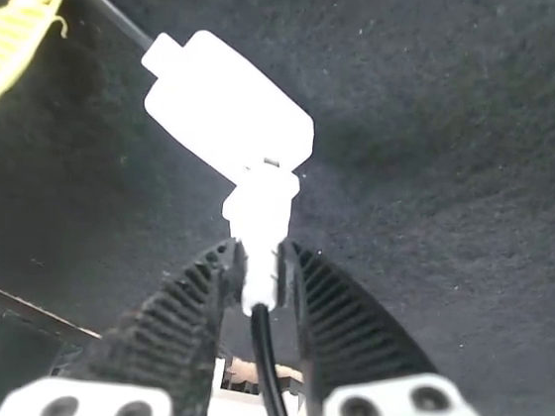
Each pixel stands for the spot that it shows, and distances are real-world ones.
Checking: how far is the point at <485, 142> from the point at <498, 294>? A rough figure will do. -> approximately 3 inches
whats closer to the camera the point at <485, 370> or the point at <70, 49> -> the point at <70, 49>
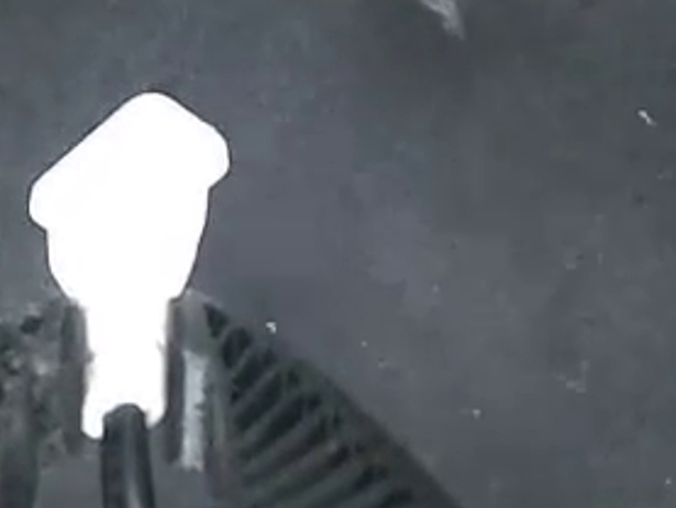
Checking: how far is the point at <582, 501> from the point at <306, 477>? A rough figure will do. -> approximately 7 inches
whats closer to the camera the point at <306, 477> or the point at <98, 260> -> the point at <306, 477>
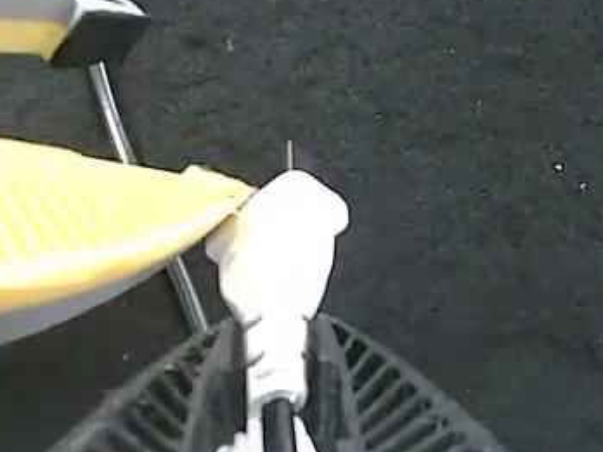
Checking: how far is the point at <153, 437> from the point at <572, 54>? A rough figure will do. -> approximately 7 inches
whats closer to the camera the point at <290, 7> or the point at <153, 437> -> the point at <153, 437>
